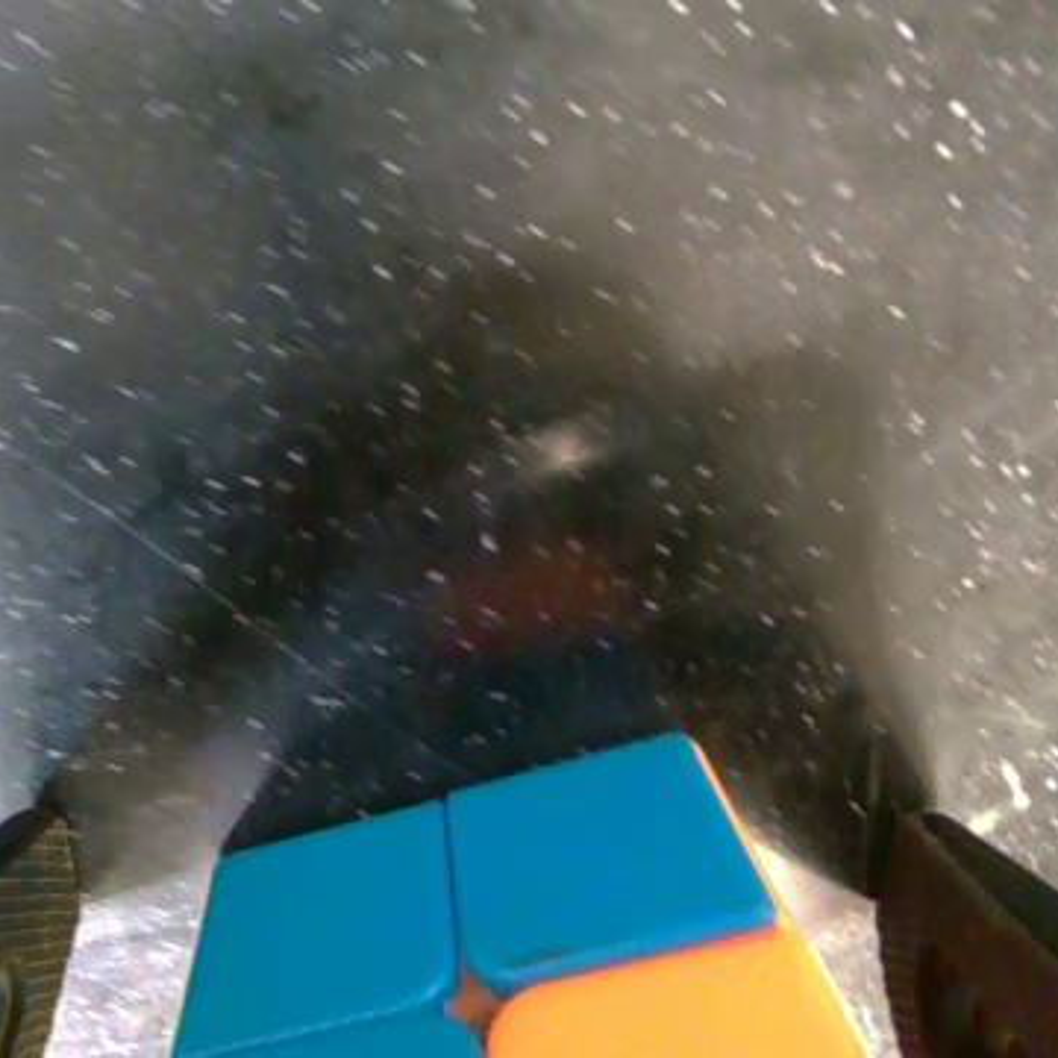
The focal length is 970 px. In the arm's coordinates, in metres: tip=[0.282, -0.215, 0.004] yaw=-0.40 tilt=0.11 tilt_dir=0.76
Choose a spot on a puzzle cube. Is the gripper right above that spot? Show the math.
Puzzle cube: pixel (506, 912)
Spot straight below the gripper: (418, 833)
Gap right in the picture ≈ 0.006 m
Gap up in the picture ≈ 0.006 m (as if seen from straight overhead; perspective puts the point's pixel below the landing spot)
Picture right, in the arm's axes = (cos(yaw), sin(yaw)) = (cos(-0.40), sin(-0.40)) = (0.921, -0.389)
Picture up, in the arm's axes = (-sin(yaw), cos(yaw)) = (0.389, 0.921)
Move = gap right · picture right + gap up · picture up = 0.006 · (0.921, -0.389) + 0.006 · (0.389, 0.921) = (0.008, 0.003) m
Target = tip + move = (0.282, -0.215) + (0.008, 0.003) = (0.290, -0.212) m
Distance to move = √(0.008² + 0.003²) = 0.009 m
Lined up (within 0.02 m)? 0.009 < 0.02, so yes
